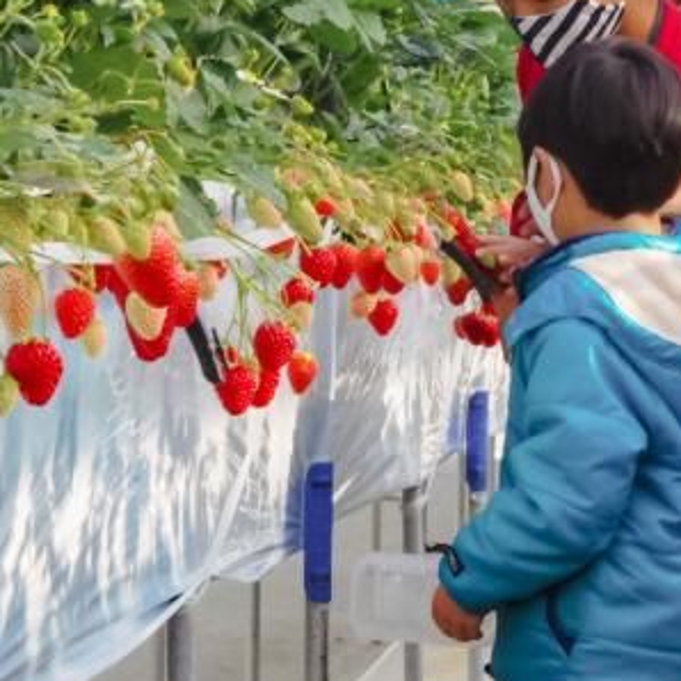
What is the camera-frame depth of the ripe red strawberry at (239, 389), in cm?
252.7
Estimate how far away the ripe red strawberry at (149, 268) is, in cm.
201.4
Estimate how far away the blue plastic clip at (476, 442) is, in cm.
538.3
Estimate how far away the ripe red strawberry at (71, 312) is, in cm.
195.9
